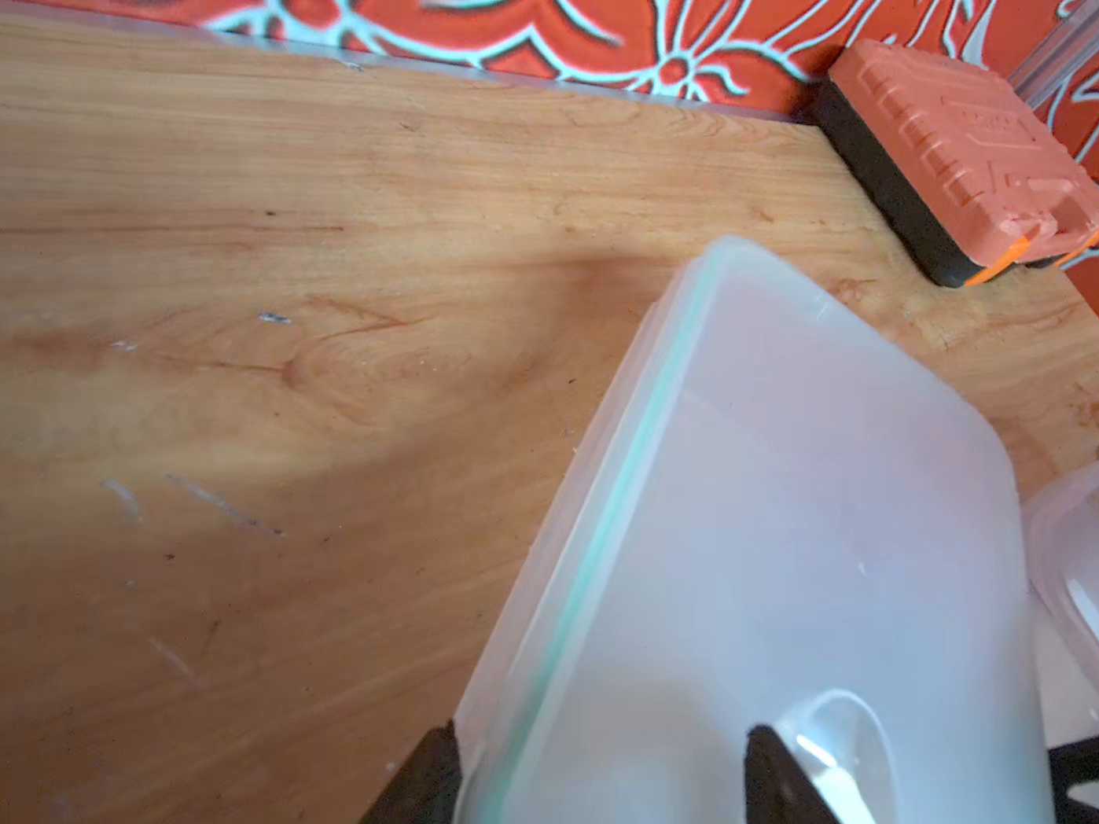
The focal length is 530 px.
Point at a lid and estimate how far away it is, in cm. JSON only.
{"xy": [1007, 191], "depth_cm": 38.0}
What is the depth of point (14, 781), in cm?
11.4
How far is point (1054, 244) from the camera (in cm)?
42.5
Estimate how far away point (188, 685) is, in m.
0.133
